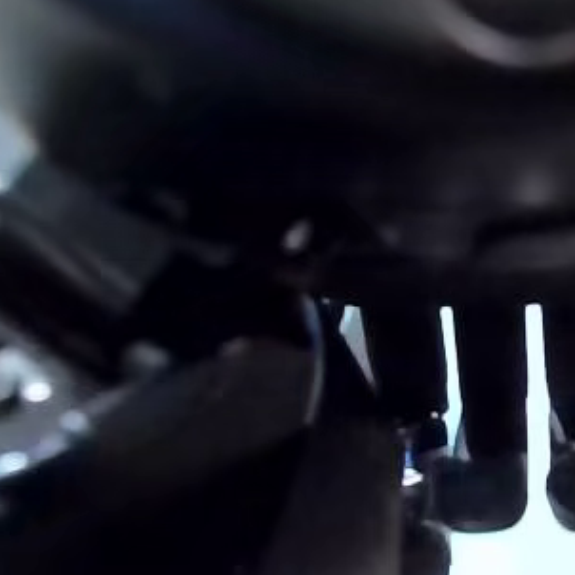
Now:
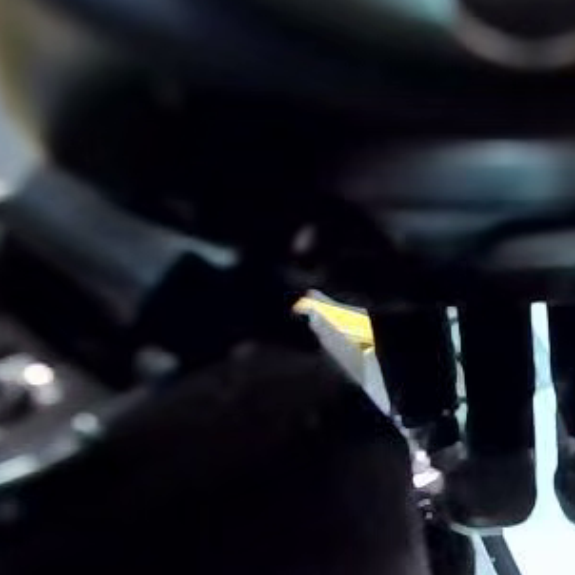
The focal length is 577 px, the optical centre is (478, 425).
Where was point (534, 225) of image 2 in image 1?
on the gripper
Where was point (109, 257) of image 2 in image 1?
moved
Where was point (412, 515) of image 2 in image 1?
on the gripper
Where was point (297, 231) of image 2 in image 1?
on the gripper
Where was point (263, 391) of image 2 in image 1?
on the gripper
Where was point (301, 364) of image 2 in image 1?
on the gripper
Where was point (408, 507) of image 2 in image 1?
on the gripper
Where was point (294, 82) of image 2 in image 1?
on the gripper
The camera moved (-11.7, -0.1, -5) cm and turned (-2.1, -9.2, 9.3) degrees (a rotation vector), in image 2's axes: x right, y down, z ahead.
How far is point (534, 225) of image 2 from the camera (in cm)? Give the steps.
In image 1: it moves with the camera, so can't triangulate
Estimated depth ~ 5.9 cm
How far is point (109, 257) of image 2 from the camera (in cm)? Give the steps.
In image 1: it moved, so can't triangulate
Estimated depth ~ 5.6 cm
